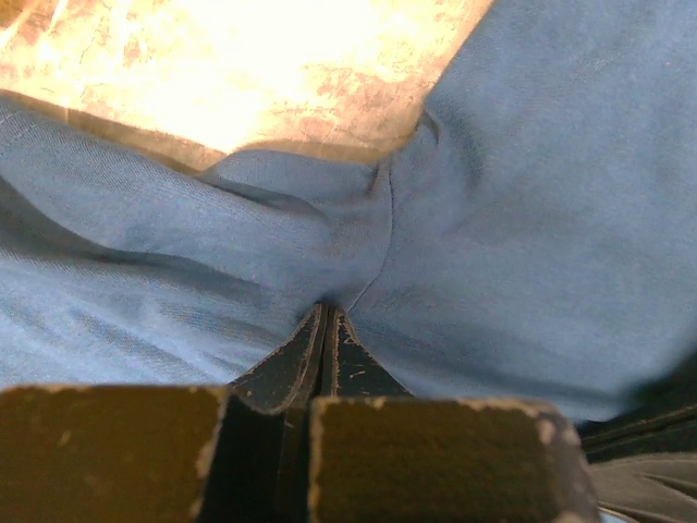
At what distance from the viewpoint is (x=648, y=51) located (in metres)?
0.12

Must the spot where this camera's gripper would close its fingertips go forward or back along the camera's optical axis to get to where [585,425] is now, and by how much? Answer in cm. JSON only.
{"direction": "forward", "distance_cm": 2.5}

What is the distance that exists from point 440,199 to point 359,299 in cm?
4.2

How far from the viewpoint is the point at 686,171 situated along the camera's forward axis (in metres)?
0.14

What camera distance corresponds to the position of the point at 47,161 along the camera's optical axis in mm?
123

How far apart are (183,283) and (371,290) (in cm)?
6.2

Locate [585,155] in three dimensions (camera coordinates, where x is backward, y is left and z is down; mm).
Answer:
(-134, -75, -34)

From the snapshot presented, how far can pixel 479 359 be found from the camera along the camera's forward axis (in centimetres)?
16.1

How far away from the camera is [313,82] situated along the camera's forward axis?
0.409 ft

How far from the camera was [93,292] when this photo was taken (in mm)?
136

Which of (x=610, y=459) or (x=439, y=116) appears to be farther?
(x=610, y=459)

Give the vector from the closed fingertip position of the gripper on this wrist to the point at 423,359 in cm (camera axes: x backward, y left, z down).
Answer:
(-0.9, -3.4, 1.8)

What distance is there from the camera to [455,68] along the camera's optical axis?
0.12 m

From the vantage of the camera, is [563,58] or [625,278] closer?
[563,58]

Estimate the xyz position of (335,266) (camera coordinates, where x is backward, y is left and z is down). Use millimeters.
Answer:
(-139, 4, 1)

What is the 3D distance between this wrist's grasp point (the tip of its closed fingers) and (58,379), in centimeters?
10.3

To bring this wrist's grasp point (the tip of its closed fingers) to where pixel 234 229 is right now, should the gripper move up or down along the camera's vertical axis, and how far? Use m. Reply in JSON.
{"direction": "up", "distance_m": 0.029}

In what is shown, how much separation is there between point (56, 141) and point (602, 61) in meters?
0.16

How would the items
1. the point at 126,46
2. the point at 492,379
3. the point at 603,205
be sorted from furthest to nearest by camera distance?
the point at 492,379 > the point at 603,205 > the point at 126,46

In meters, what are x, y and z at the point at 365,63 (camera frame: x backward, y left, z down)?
(-0.124, -0.005, -0.058)

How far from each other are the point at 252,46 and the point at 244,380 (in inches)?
3.65

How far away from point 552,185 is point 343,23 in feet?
0.27

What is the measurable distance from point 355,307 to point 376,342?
17 mm

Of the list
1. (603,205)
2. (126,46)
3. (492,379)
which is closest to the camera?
(126,46)

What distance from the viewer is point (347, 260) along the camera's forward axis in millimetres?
138

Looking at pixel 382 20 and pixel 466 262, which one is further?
pixel 466 262

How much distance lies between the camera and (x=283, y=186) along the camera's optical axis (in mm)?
131
